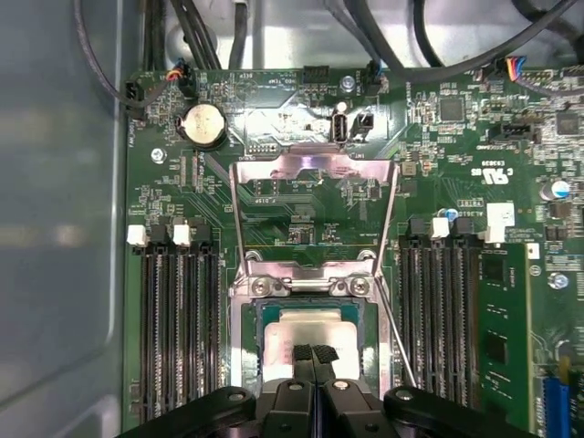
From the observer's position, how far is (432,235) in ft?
0.526

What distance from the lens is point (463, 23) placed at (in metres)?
0.197

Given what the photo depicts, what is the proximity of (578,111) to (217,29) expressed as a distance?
0.193 meters

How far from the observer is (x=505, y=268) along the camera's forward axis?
0.492 feet

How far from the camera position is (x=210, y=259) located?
0.573ft

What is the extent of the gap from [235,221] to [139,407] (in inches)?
3.94

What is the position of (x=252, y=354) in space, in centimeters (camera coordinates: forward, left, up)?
(17.1, 1.8, -6.2)

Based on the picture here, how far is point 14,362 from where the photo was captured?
110 mm

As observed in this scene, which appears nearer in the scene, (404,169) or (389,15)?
(404,169)

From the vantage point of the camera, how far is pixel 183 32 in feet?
0.635

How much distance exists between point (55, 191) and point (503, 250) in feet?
0.583

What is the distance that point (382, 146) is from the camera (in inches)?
7.05

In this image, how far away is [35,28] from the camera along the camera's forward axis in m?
0.120

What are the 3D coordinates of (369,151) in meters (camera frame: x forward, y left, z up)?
(0.179, -0.039, 0.036)

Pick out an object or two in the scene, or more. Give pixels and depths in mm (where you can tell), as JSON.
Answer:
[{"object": "cpu", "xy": [314, 328], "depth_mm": 166}, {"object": "cover", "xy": [314, 161]}]

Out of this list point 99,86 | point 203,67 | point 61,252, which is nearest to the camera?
point 61,252

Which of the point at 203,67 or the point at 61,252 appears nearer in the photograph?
the point at 61,252
